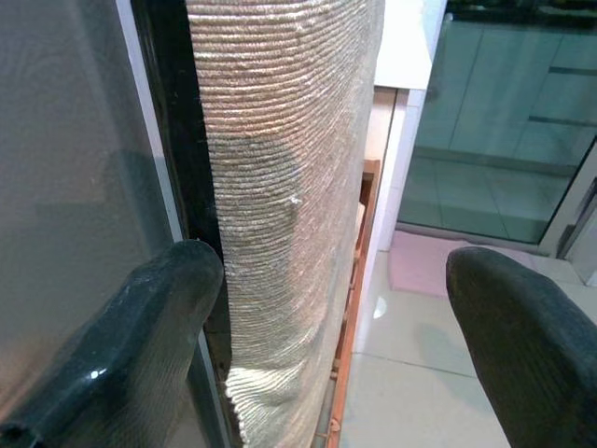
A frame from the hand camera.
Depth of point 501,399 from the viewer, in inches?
3.0 inches
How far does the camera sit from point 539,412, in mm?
65 millimeters
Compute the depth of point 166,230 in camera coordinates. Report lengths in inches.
5.2 inches
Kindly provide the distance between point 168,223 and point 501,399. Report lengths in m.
0.106 meters
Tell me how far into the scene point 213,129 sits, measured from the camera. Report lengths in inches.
3.4 inches
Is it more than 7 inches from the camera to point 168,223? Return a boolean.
False
